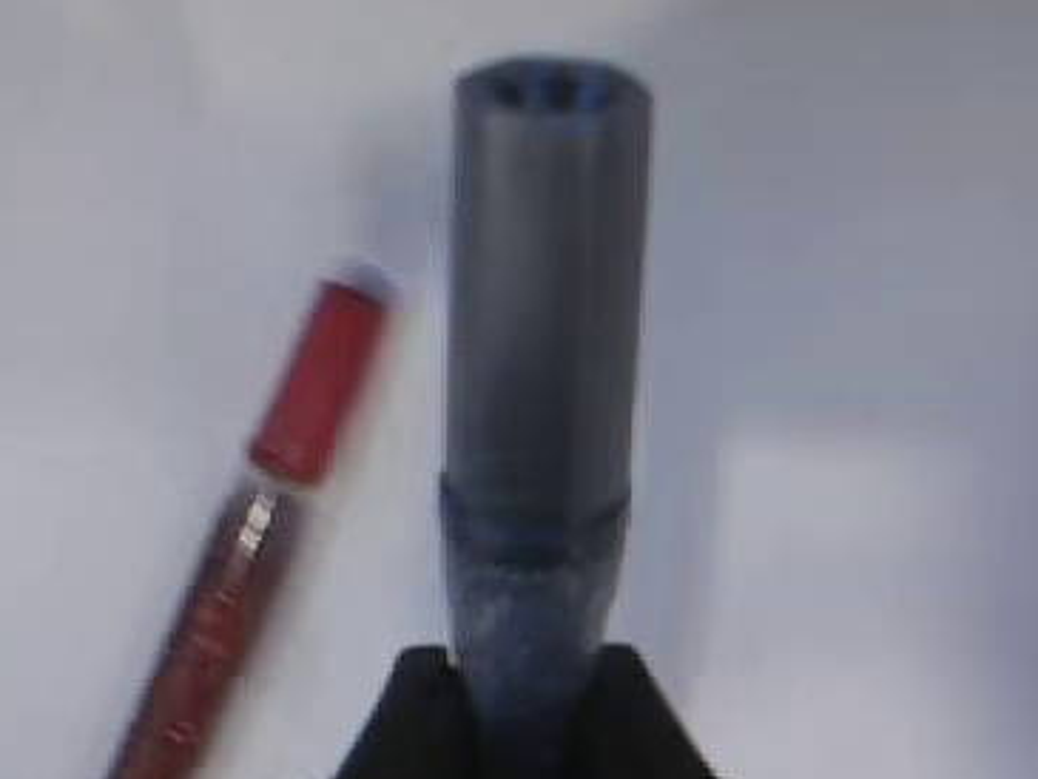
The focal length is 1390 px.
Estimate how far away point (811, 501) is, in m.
0.23
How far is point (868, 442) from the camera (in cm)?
22.2
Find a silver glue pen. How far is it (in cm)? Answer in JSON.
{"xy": [544, 379], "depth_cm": 8.9}
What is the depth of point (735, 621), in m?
0.23
